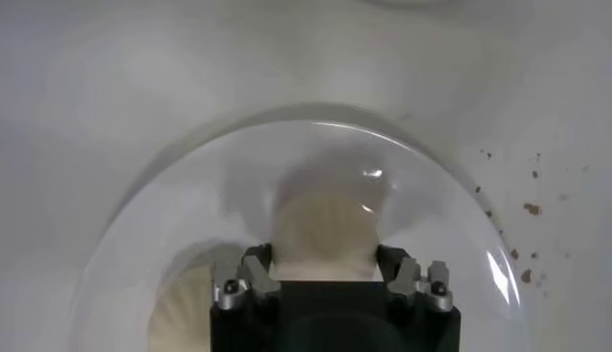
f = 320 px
The nearer to the camera, of the baozi at pixel x=323, y=225 and point x=571, y=155, is the baozi at pixel x=323, y=225.
Along the camera's viewing axis, point x=530, y=288 is 0.26 m out.
From the lens, point x=74, y=240 is about 0.23 m away.
From where the picture was taken, point x=59, y=278 is about 0.22 m away.
Point x=73, y=86 has a depth from the camera of 0.23 m.
